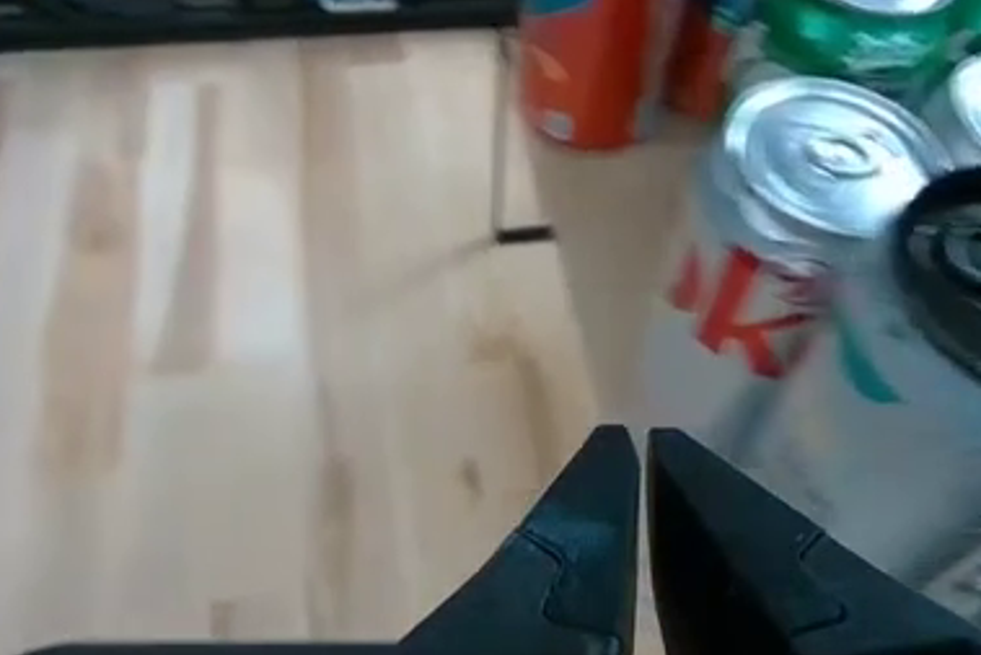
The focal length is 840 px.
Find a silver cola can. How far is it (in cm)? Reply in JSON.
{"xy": [821, 161], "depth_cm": 20.6}
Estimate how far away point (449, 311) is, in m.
0.49
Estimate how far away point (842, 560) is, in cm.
7.0
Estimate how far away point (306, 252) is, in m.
0.50
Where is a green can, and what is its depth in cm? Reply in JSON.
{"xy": [855, 6], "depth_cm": 24.2}
